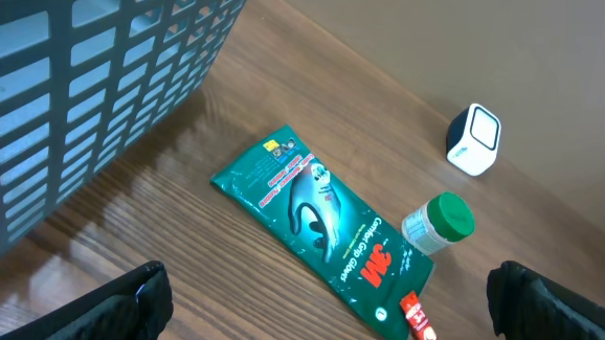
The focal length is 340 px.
Do we move right or left to line up with the bottle @ 440,224? Reply in plain English.

In this image, the bottle @ 440,224 sits on the gripper's right.

Right or left: which way to slide the gripper toward the grey grid @ 90,125? Reply in plain English.

With the gripper as reference, the grey grid @ 90,125 sits to the left.

Quick one: depth of the bottle @ 440,224? Reply in plain English.

Looking through the camera, the bottle @ 440,224 is about 44.4 centimeters away.

Given the gripper's current pointing direction, how far ahead of the fingertips is the grey grid @ 90,125? Reply in plain English.

Ignoring sideways offset, the grey grid @ 90,125 is ahead of the fingertips along the approach axis by 15.0 centimeters.

